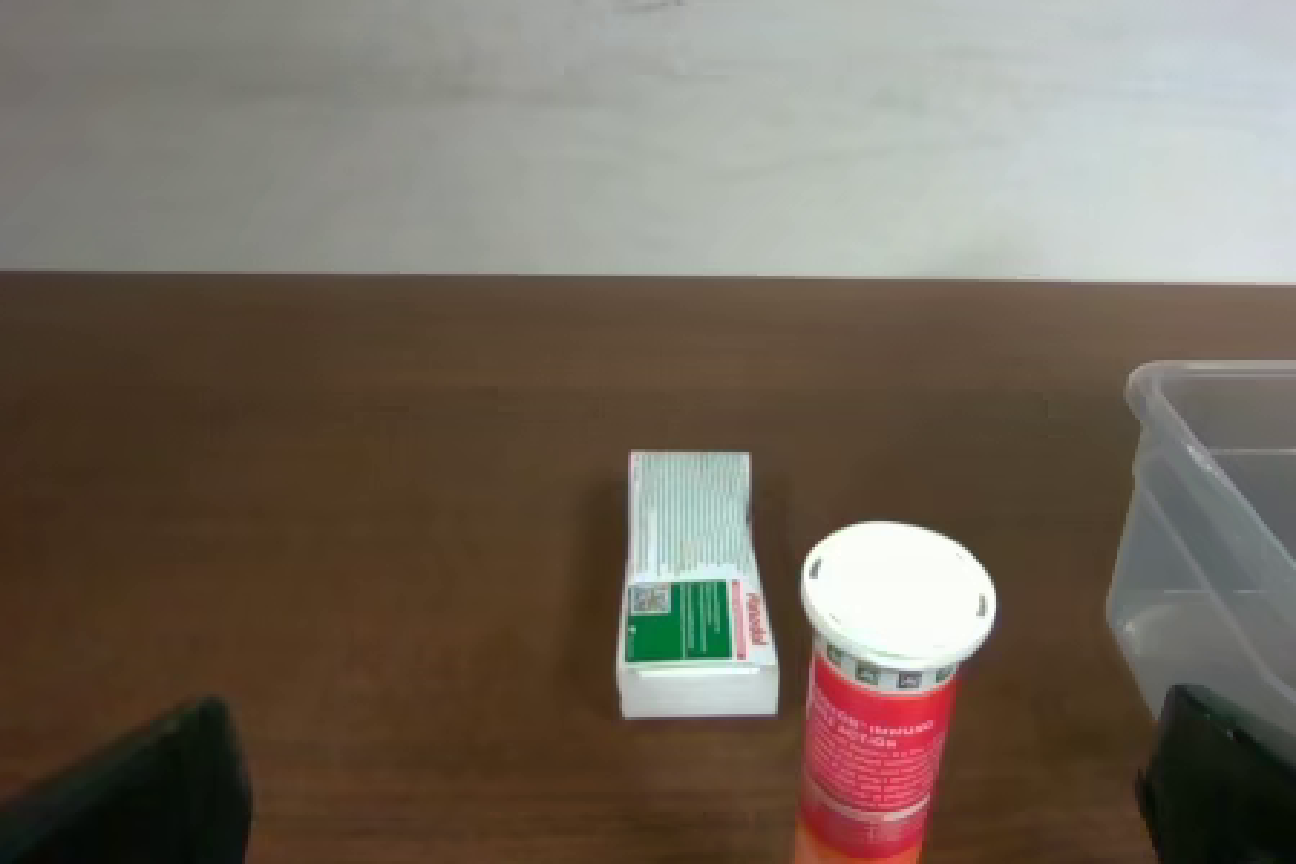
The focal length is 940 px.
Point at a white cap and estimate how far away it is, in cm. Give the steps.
Position in the image: (897, 591)
Edges: (802, 596), (995, 596)
Span in pixels = 995 - 802 = 193 px
Actual span: about 3.4 cm
Distance from the camera = focal length * actual span / span in pixels = 940 * 3.4 / 193 = 16.6 cm
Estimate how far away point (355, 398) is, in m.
0.484
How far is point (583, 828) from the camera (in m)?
0.274
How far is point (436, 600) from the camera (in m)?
0.357
